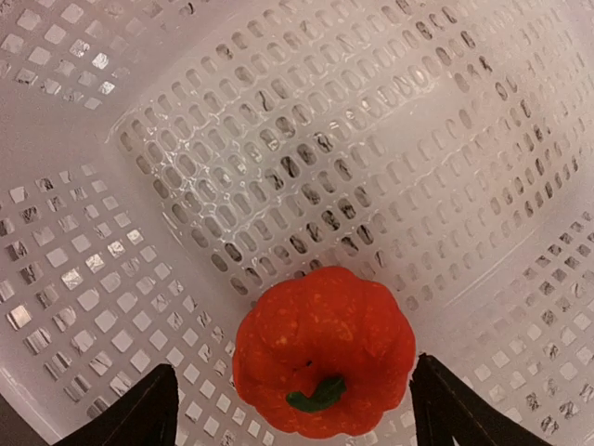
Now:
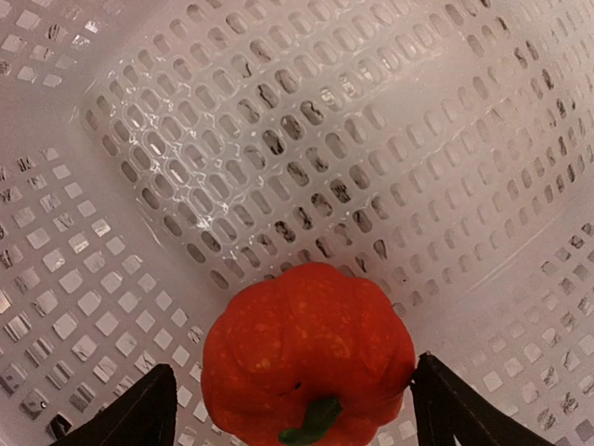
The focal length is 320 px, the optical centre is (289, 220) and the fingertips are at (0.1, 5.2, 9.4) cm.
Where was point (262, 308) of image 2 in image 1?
[285, 297]
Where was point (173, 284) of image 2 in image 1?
[198, 290]
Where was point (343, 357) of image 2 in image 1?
[347, 340]
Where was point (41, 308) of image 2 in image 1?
[85, 303]
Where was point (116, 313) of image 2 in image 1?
[149, 312]
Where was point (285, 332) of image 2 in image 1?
[301, 316]
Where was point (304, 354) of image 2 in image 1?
[314, 335]
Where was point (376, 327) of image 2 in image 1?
[378, 319]
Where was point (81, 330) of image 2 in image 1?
[119, 325]
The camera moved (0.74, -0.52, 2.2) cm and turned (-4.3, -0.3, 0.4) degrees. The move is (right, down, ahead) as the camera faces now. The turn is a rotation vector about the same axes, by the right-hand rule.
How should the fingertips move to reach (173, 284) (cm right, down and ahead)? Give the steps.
Same point in image 1: (198, 290)
Lens distortion: too large to triangulate
Depth ≈ 13.6 cm
Right of the camera ≈ -5.2 cm
Down from the camera ≈ 2.9 cm
From the fingertips = (right, down, depth) - fingertips = (-5.2, 2.9, 13.6) - (0.1, 5.2, 9.4) = (-5.3, -2.3, 4.2) cm
Between the fingers? no
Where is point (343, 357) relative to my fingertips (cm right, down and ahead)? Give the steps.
Same point in image 1: (347, 340)
Lens distortion: small
With the camera's turn undone = (347, 340) rotated by (4.3, 0.3, -0.4) degrees = (348, 313)
Shift in y = 313 - 357 = -44 px
Pixels from centre = 313 - 220 = 93 px
Depth = (focal length × move down - pixels from centre × move ahead) / shift = (320 × (-0.52) - 93 × 2.2) / (-44) = (-166.4 - 204.6) / (-44) = -371 / (-44) = 8.4 cm
Right of the camera ≈ 1.5 cm
Down from the camera ≈ 3.9 cm
From the fingertips = (right, down, depth) - fingertips = (1.5, 3.9, 8.4) - (0.1, 5.2, 9.4) = (1.4, -1.3, -1.0) cm
Between the fingers? maybe
